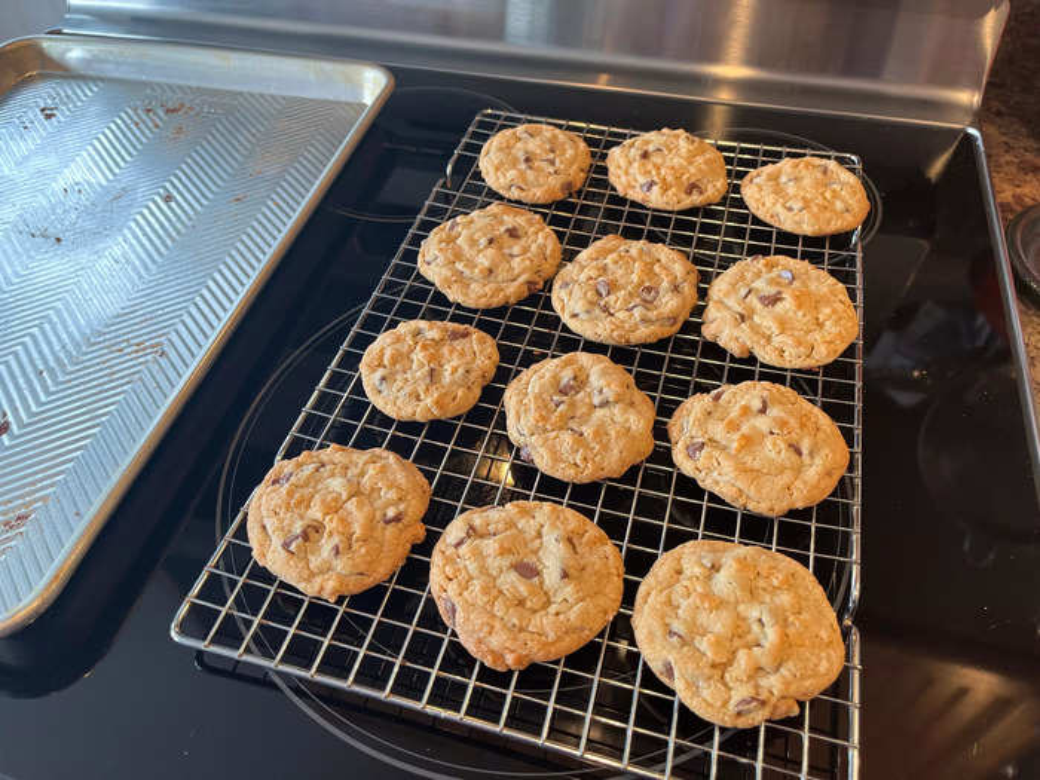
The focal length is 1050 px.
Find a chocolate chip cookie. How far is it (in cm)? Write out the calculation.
Pixel: (737, 632)
Edges: (639, 586), (837, 676)
Size in pixels = √((837 − 639)² + (676 − 586)²) = 217 px
Actual size ≈ 8.2 cm
Distance from the camera = focal length × actual size ÷ size in pixels = 1050 × 8.2 ÷ 217 = 39.7 cm
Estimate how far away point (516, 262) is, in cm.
52.1
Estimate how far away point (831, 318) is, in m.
0.489
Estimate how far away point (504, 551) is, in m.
0.414
